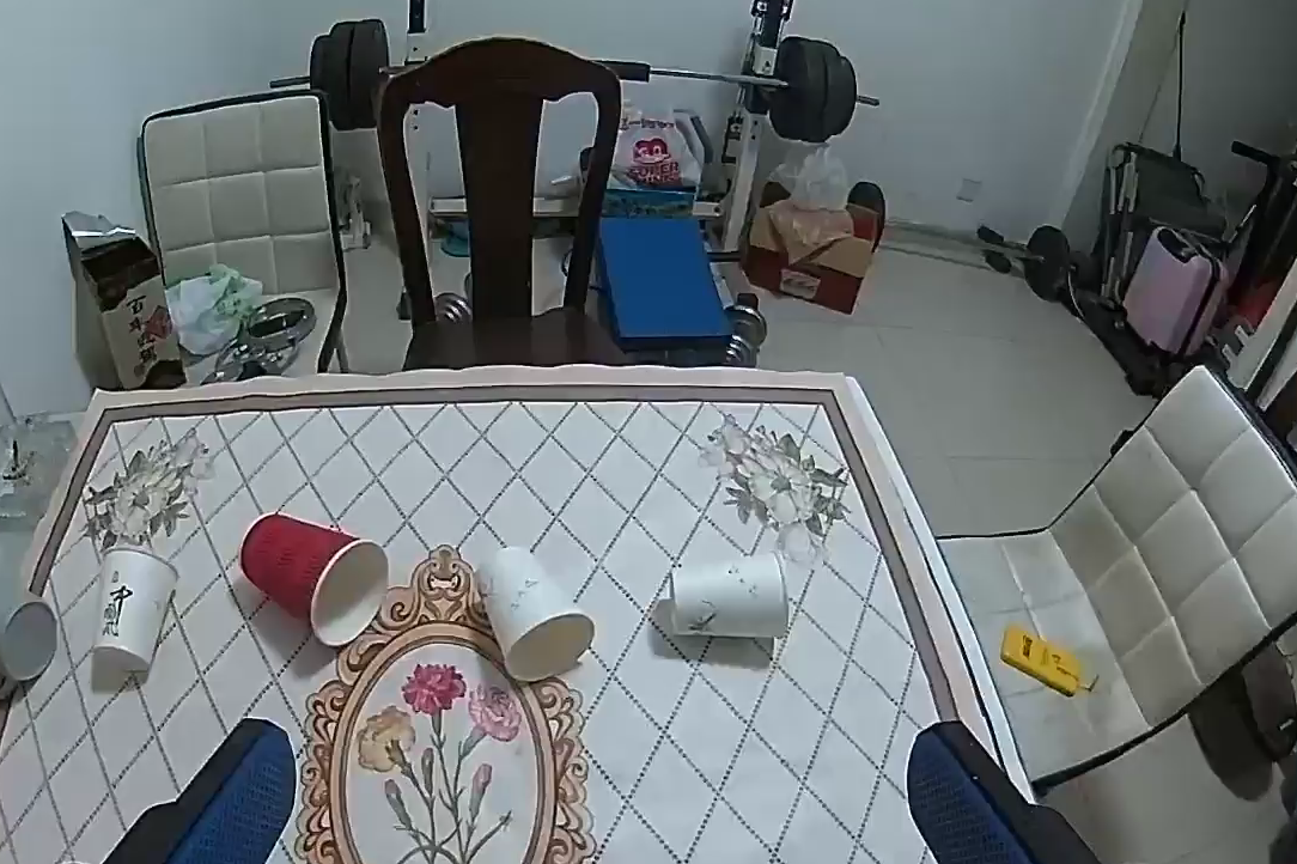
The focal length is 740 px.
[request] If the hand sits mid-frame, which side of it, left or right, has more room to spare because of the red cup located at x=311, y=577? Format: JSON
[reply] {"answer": "right"}
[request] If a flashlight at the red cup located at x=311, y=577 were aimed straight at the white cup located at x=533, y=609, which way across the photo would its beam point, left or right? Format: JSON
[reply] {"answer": "right"}
